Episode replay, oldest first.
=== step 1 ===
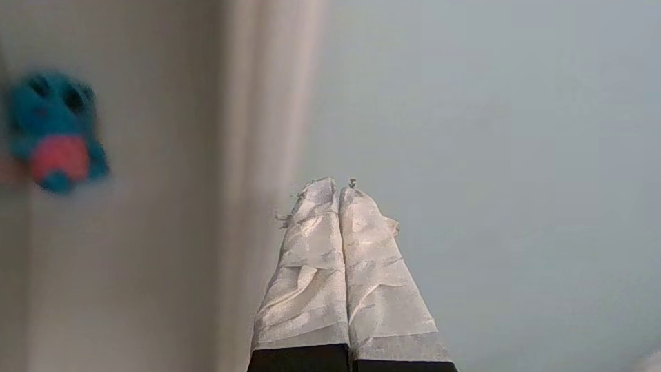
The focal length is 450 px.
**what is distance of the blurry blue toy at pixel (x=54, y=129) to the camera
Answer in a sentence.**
The camera is 0.509 m from the blurry blue toy at pixel (x=54, y=129).

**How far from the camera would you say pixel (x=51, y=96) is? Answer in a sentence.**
Pixel (x=51, y=96) sits about 0.508 m away.

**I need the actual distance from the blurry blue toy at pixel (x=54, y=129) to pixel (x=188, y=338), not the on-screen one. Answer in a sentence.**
That's roughly 0.297 m.

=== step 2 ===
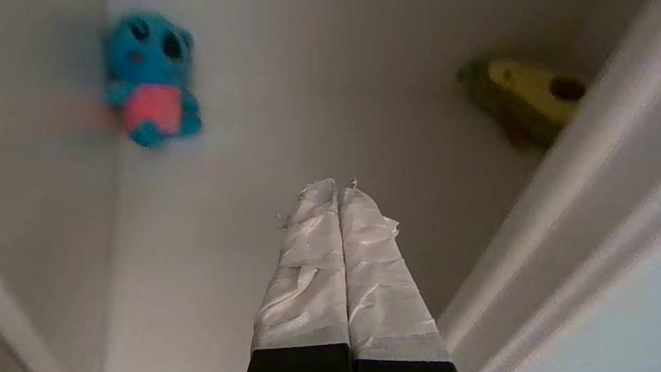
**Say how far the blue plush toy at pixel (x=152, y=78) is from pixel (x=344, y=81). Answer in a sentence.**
The distance is about 0.338 m.

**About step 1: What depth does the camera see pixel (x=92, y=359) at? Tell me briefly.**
About 0.466 m from the camera.

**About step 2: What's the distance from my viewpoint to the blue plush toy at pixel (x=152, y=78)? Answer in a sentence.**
The camera is 0.679 m from the blue plush toy at pixel (x=152, y=78).

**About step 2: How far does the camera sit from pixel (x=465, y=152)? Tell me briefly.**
Roughly 0.780 m from the viewpoint.

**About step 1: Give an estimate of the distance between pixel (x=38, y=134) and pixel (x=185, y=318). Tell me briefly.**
Around 0.281 m.

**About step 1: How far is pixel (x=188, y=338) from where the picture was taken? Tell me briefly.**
Approximately 0.514 m.

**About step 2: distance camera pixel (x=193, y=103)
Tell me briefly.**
0.741 m from the camera.

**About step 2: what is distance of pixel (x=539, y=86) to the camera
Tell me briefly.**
0.819 m or so.

